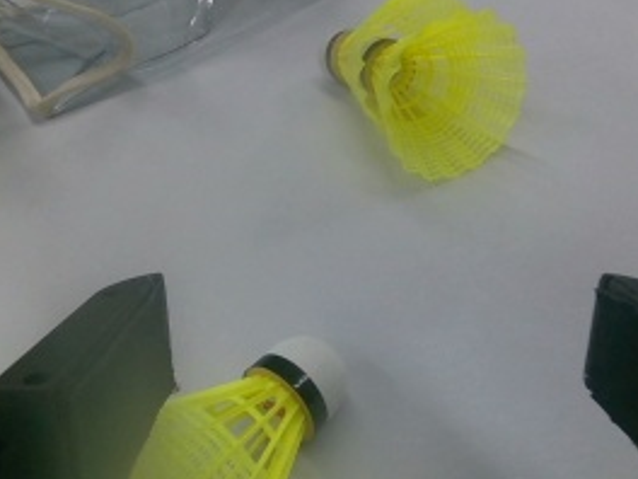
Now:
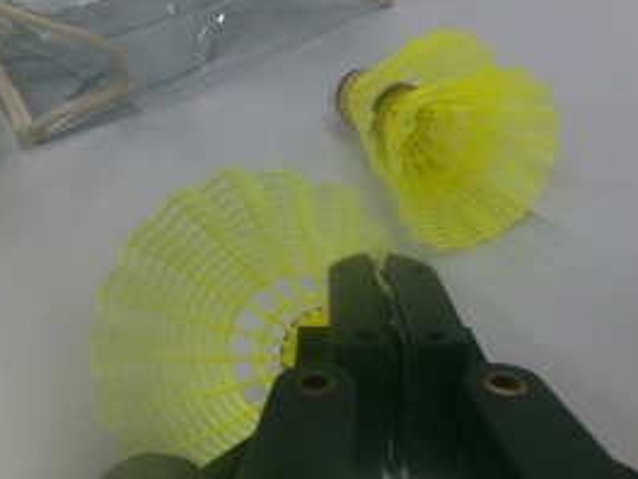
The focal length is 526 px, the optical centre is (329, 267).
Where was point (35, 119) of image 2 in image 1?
[43, 96]
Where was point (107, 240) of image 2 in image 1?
[125, 195]
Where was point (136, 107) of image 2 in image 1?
[138, 81]
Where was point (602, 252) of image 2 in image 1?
[570, 174]
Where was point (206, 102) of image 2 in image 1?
[204, 73]
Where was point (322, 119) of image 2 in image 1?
[314, 81]
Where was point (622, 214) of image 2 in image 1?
[587, 142]
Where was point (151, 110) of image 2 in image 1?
[152, 82]
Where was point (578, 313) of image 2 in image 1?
[551, 224]
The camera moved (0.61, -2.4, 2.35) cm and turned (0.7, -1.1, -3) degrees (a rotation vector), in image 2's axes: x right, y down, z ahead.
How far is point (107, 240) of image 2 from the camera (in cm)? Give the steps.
Same point in image 1: (125, 195)
Lens distortion: small
Without the rotation = (125, 195) rotated by (-0.7, 1.1, 3) degrees = (141, 192)
Disparity in y = 192 - 240 = -48 px
Pixels from centre = 192 - 267 = -75 px
Depth = (focal length × move down - pixels from centre × move ahead) / disparity = (526 × (-2.4) - (-75) × 2.35) / (-48) = (-1262.4 - (-176.25)) / (-48) = -1086.15 / (-48) = 22.6 cm
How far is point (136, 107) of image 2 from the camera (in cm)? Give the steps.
Same point in image 1: (138, 81)
Lens distortion: small
Without the rotation = (138, 81) rotated by (-0.7, 1.1, 3) degrees = (160, 80)
Disparity in y = 80 - 107 = -27 px
Pixels from centre = 80 - 267 = -187 px
Depth = (focal length × move down - pixels from centre × move ahead) / disparity = (526 × (-2.4) - (-187) × 2.35) / (-27) = (-1262.4 - (-439.45)) / (-27) = -822.95 / (-27) = 30.5 cm
